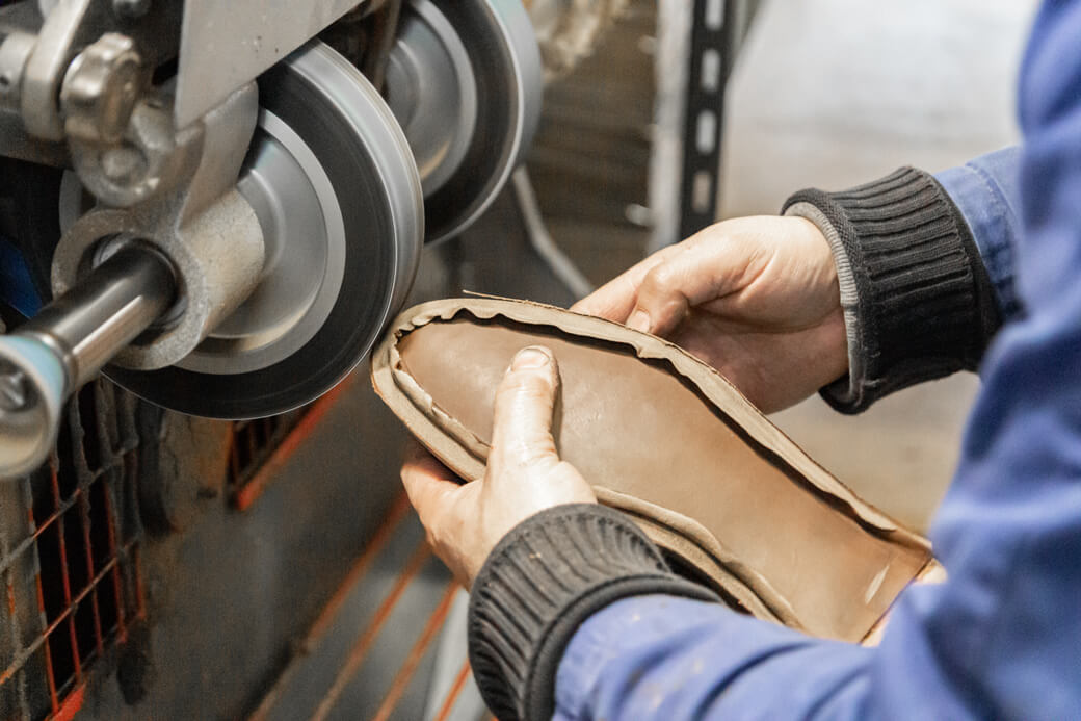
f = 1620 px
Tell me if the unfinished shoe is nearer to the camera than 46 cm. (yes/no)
no

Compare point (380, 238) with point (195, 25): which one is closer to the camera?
point (195, 25)

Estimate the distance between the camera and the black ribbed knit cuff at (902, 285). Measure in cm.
76.4

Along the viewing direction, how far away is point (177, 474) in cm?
74.0

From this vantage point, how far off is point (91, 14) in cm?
56.2

